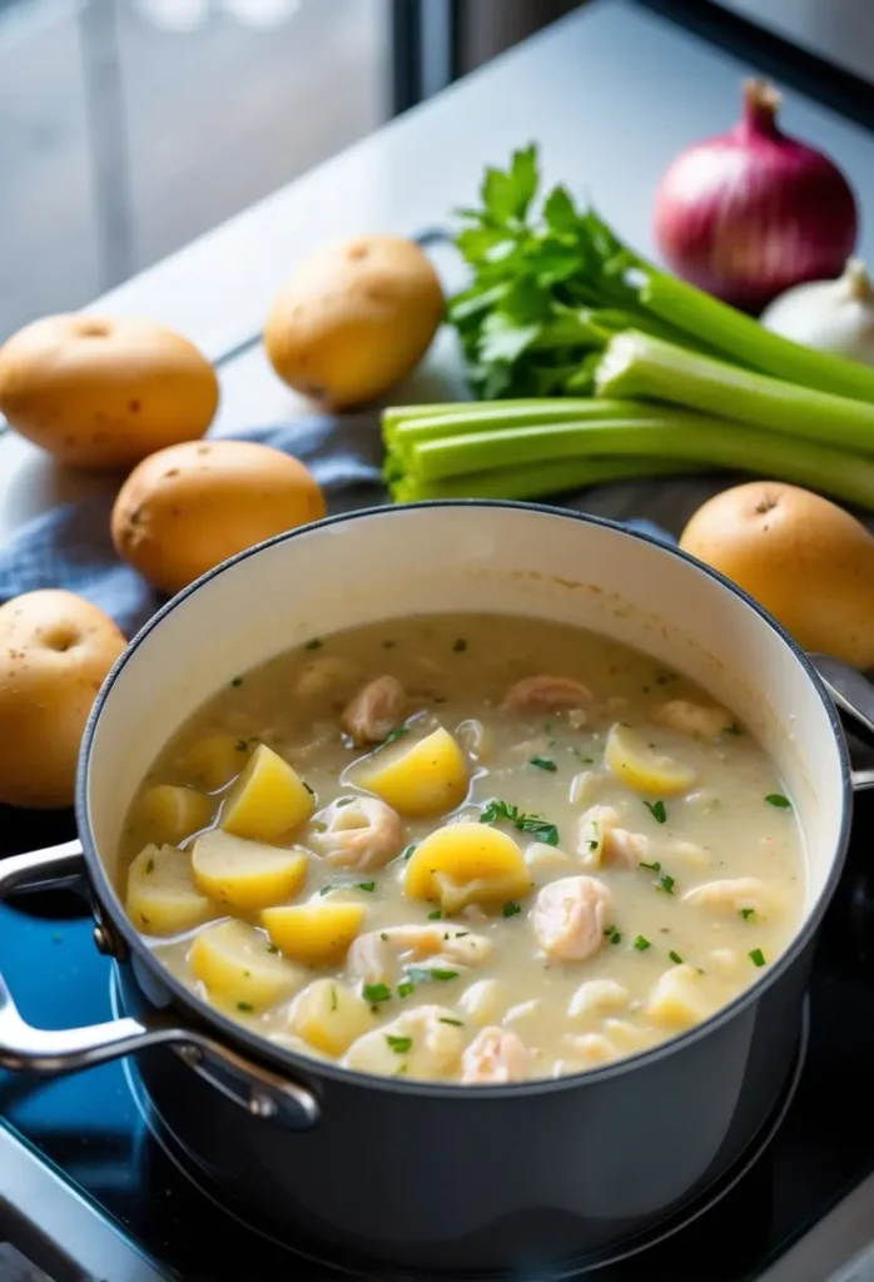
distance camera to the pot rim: 69.7 cm
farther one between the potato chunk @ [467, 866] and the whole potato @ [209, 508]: The whole potato
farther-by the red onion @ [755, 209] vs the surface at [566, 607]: 16.5 cm
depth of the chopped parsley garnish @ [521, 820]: 84.9 cm
